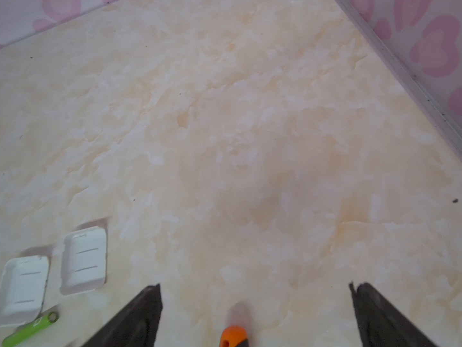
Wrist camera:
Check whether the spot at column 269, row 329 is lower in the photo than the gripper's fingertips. Yes.
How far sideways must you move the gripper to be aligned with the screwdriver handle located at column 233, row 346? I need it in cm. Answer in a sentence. Measured left/right from the fingertips, the screwdriver handle located at column 233, row 346 sits 1.4 cm to the left.
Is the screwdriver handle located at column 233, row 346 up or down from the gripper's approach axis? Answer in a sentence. To aim directly at the screwdriver handle located at column 233, row 346, the end effector must shift, in its own frame, down.
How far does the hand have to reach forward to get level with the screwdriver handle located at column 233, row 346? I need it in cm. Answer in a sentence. The forward distance from the fingertips along the gripper's axis to the screwdriver handle located at column 233, row 346 is 2.7 cm.
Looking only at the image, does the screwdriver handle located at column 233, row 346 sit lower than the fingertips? Yes.
